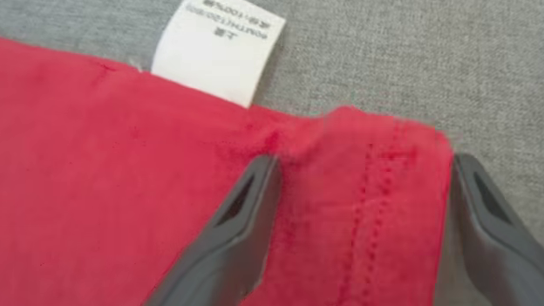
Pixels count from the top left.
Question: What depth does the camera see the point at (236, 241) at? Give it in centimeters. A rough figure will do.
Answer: about 8 centimeters

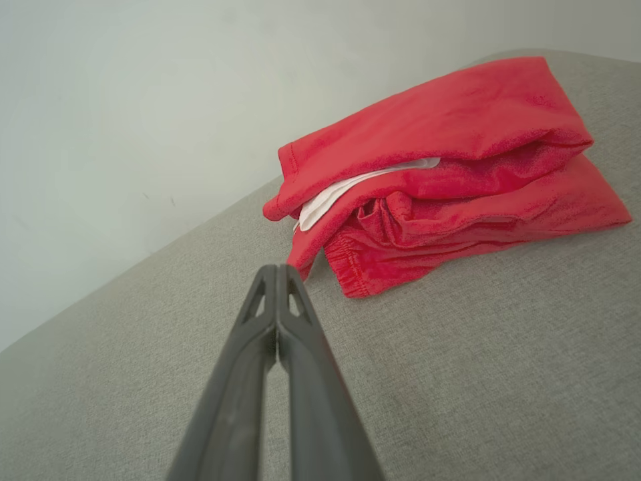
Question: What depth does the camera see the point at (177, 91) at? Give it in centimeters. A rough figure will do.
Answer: about 50 centimeters

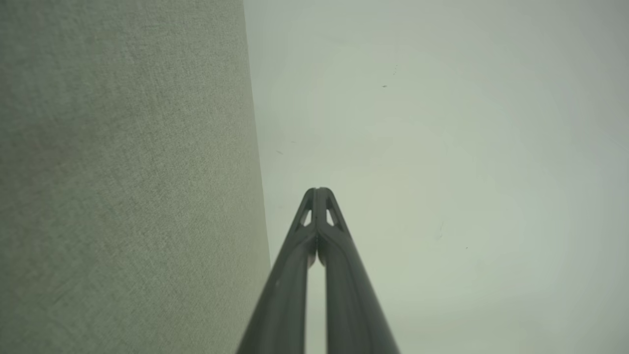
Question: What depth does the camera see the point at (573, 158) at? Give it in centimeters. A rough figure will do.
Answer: about 51 centimeters

